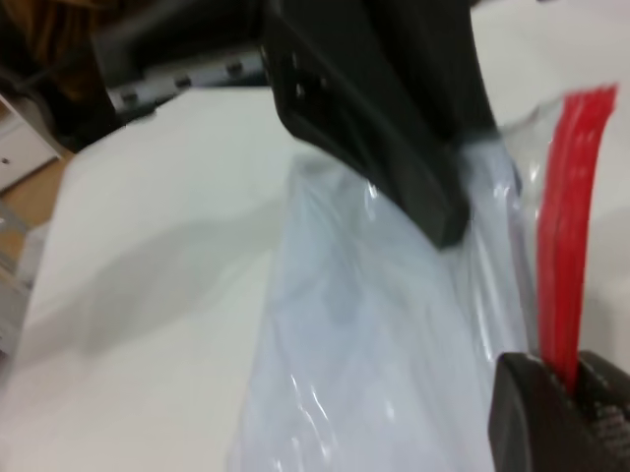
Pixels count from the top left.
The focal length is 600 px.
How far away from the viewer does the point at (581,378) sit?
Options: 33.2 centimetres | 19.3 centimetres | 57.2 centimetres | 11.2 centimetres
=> 11.2 centimetres
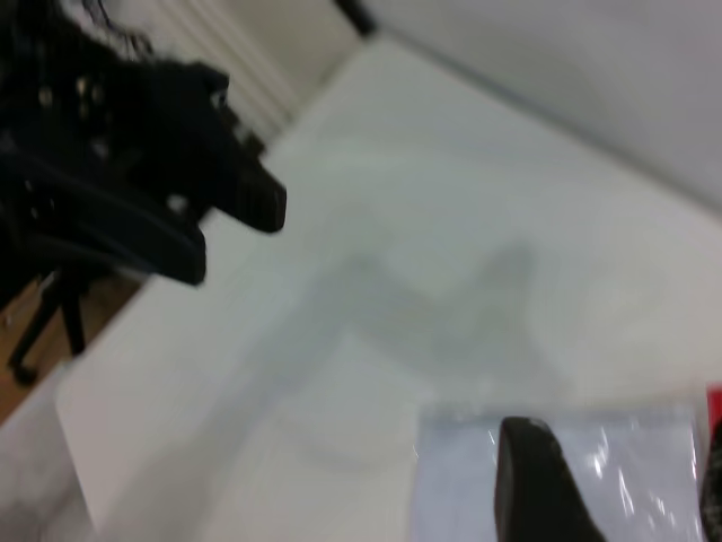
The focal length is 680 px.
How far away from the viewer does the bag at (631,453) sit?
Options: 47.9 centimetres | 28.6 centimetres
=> 47.9 centimetres
